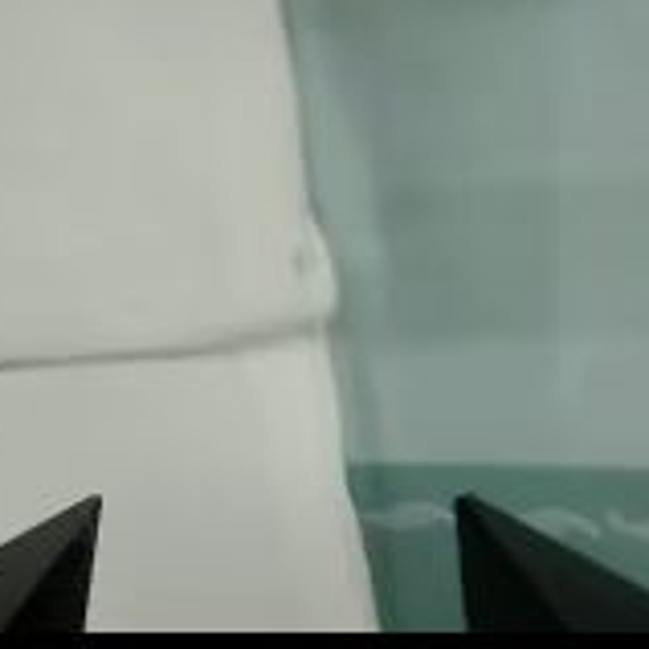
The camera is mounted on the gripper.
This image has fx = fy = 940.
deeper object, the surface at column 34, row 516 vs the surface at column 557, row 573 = the surface at column 34, row 516
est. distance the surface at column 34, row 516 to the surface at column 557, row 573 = 225 millimetres
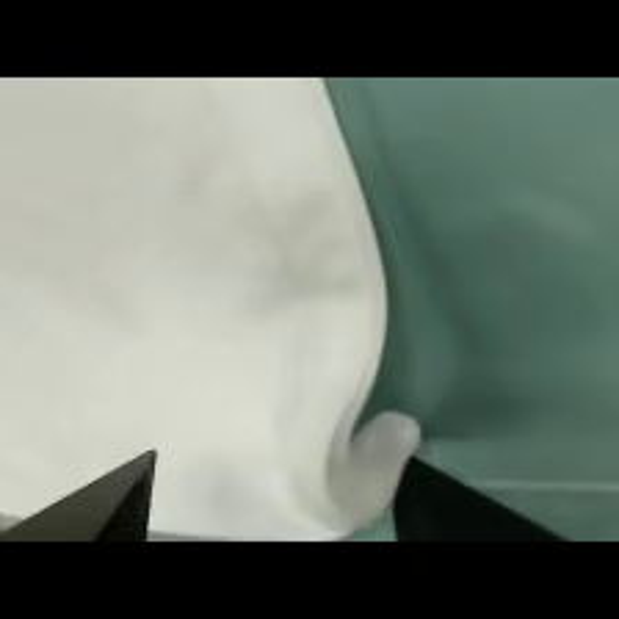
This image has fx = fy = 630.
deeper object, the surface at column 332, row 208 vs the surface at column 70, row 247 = the surface at column 70, row 247
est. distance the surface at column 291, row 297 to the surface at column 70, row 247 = 74 millimetres
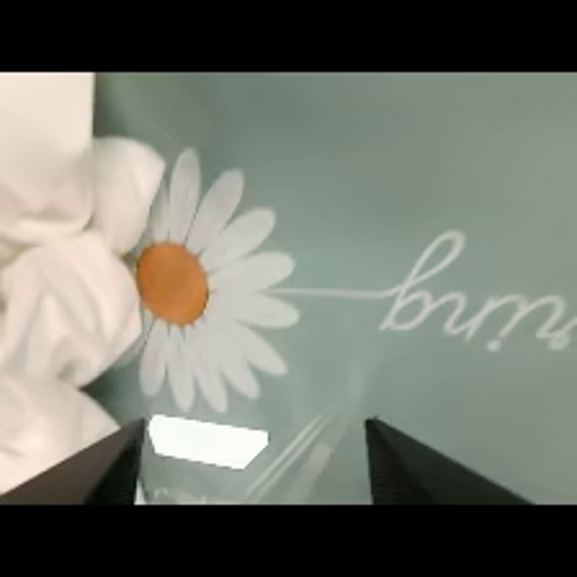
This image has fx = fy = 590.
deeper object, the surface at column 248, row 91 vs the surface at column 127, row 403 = the surface at column 127, row 403
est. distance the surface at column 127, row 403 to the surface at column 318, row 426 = 108 millimetres
